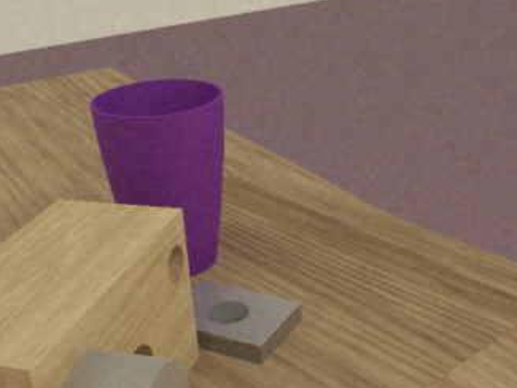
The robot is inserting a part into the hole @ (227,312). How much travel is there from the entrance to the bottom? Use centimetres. 1.2
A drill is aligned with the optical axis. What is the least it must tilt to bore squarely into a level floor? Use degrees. 67
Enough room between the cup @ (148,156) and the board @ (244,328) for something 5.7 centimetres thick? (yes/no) no
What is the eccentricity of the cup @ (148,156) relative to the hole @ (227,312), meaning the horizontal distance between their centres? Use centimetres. 10.7
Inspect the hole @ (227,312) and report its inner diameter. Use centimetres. 2.7
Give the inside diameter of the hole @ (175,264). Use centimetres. 2.1
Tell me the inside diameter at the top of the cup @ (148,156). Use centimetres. 8.4
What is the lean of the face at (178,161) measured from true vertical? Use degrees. 5
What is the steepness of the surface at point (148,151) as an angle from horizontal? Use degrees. 85
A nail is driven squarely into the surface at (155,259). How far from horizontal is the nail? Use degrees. 0
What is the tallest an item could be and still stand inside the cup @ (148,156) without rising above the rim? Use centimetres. 11.9
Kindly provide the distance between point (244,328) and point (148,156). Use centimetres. 12.6
